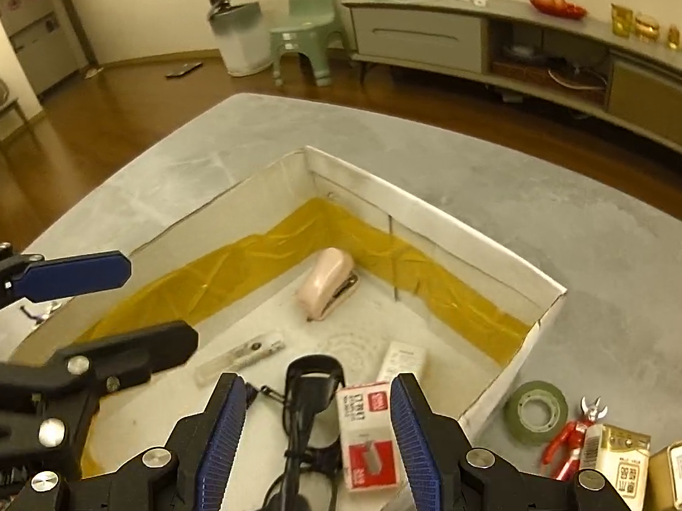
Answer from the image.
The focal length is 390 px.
Of the smooth pink plastic stapler and the printed paper staple box at (370, 446), the one in front from the camera's view is the printed paper staple box.
From the viewpoint of this photo, the cardboard box at (484, 256) is 19.6 centimetres away.
A ruler laid along the smooth pink plastic stapler would read about 6.4 centimetres.
The estimated distance from the cardboard box at (484, 256) to the printed paper staple box at (370, 446) is 13.1 centimetres.
